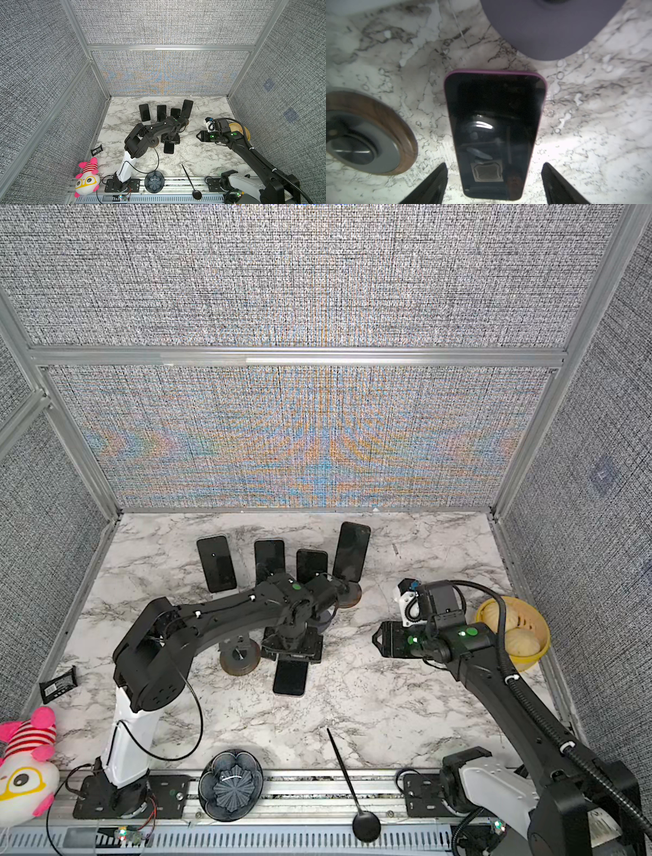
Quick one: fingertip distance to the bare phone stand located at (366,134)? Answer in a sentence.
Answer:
The bare phone stand located at (366,134) is 4.4 inches away.
